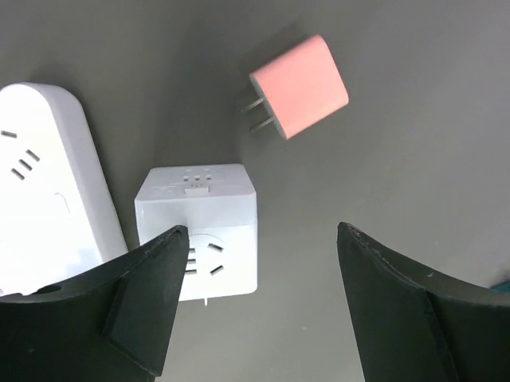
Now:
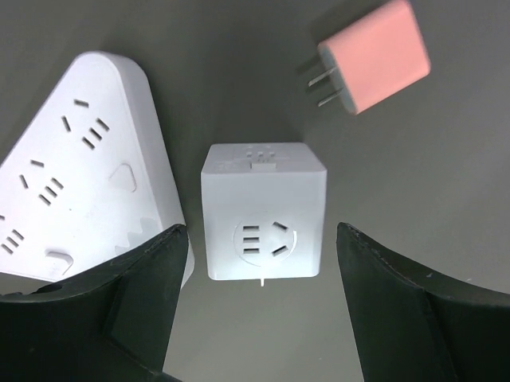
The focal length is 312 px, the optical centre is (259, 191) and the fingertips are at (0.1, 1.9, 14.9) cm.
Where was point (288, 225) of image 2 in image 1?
[223, 245]
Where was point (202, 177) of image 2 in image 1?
[136, 204]
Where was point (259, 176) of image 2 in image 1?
[192, 200]
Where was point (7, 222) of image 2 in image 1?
out of view
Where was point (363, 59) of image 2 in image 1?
[288, 89]
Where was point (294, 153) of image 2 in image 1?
[230, 176]
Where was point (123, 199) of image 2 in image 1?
[57, 229]
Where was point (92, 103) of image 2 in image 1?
[21, 134]
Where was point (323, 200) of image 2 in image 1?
[255, 221]
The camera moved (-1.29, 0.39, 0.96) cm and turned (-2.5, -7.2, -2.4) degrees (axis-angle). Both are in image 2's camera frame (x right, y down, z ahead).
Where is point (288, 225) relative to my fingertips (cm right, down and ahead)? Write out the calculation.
Match in image 1: (223, 245)
Lens distortion: small
Without the rotation = (223, 245) rotated by (2.5, 7.2, 2.4) degrees = (261, 230)
Disparity in x = 261 - 288 = -27 px
Pixels from centre = 261 - 259 = 2 px
Depth = (focal length * move right - pixels from centre * move ahead) / disparity = (312 * (-1.29) - 2 * 0.96) / (-27) = (-402.48 - 1.92) / (-27) = -404.4 / (-27) = 15.0 cm
Right of the camera = (x - centre x) * depth / focal length = (288 - 259) * 15.0 / 312 = 1.4 cm
Down from the camera = (y - centre y) * depth / focal length = (225 - 191) * 15.0 / 312 = 1.6 cm
Offset = (right, down, depth) - fingertips = (1.4, 1.6, 15.0) - (0.1, 1.9, 14.9) = (1.3, -0.3, 0.1) cm
Is that point where the fingertips would close? yes
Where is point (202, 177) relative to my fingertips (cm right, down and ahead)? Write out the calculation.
Match in image 1: (136, 204)
Lens distortion: small
Without the rotation = (136, 204) rotated by (2.5, 7.2, 2.4) degrees = (179, 186)
Disparity in x = 179 - 202 = -23 px
Pixels from centre = 179 - 259 = -80 px
Depth = (focal length * move right - pixels from centre * move ahead) / disparity = (312 * (-1.29) - (-80) * 0.96) / (-23) = (-402.48 - (-76.8)) / (-23) = -325.68 / (-23) = 14.2 cm
Right of the camera = (x - centre x) * depth / focal length = (202 - 259) * 14.2 / 312 = -2.6 cm
Down from the camera = (y - centre y) * depth / focal length = (177 - 191) * 14.2 / 312 = -0.6 cm
Offset = (right, down, depth) - fingertips = (-2.6, -0.6, 14.2) - (0.1, 1.9, 14.9) = (-2.7, -2.5, -0.7) cm
Is that point where the fingertips would close? no
